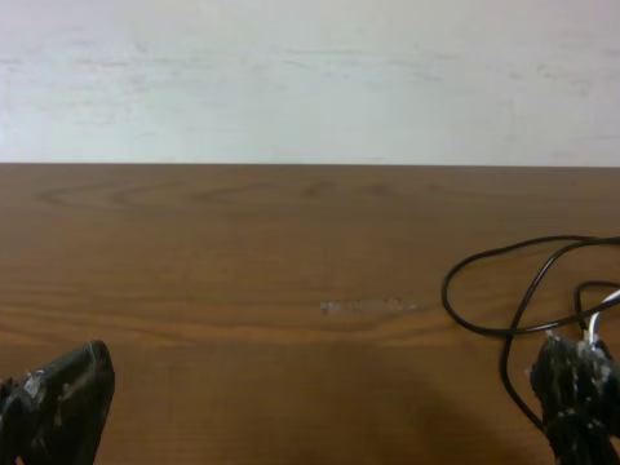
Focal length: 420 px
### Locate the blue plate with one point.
Can't see any blue plate

### From the camera, how far is the surface at x=521, y=357 (cm)? Digits only.
31

### Locate a white wall and estimate the distance from the camera (cm).
x=320, y=78, 56 cm

